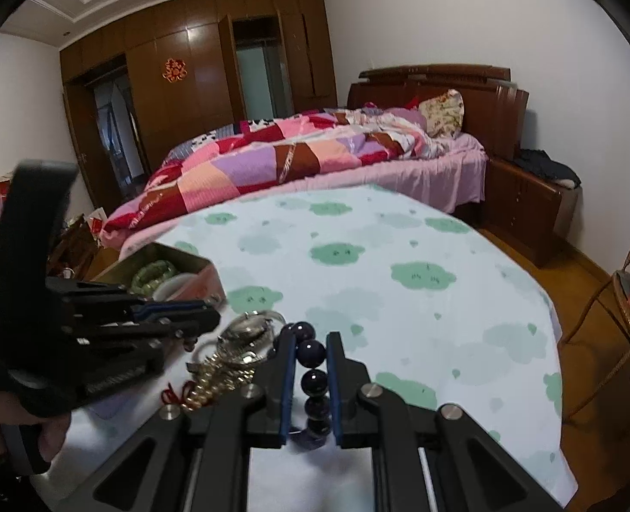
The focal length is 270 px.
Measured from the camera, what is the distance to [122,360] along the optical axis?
3.43 inches

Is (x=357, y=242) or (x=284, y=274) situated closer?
(x=284, y=274)

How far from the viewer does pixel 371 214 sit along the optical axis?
1.291ft

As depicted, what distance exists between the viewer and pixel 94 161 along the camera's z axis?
2487mm

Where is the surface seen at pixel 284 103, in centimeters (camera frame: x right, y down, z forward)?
(-40.4, -209.8, 318.0)

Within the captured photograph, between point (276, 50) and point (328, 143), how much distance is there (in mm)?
2878

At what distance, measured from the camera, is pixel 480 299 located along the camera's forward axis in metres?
0.23

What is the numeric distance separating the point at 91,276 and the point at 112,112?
3610 mm

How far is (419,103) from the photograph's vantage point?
162.5 cm

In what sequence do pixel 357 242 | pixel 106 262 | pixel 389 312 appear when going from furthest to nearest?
pixel 106 262 > pixel 357 242 > pixel 389 312

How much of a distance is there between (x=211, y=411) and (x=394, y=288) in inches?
8.96

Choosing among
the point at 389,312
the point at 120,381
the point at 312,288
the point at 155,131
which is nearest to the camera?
the point at 120,381

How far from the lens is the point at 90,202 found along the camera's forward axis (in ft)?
7.88

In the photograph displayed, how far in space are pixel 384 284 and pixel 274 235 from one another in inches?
7.21

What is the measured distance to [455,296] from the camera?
23.6cm

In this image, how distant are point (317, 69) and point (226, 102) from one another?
130.0 centimetres

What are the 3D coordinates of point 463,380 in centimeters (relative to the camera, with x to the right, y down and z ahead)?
(11.5, 9.3, 16.2)

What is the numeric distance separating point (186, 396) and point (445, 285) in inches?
10.32

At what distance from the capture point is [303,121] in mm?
1349

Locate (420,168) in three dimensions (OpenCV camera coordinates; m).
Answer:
(0.508, -0.425, 1.154)

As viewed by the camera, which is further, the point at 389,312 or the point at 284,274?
the point at 284,274

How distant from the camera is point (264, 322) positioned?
0.23 metres
